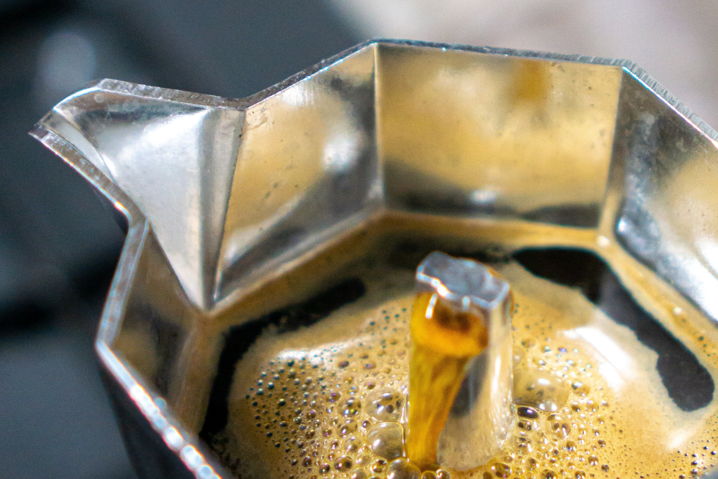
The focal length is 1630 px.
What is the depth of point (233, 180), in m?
0.220
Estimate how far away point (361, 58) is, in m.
0.219
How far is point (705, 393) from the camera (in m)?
0.217
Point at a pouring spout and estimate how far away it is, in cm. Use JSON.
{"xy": [156, 165], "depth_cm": 21.5}
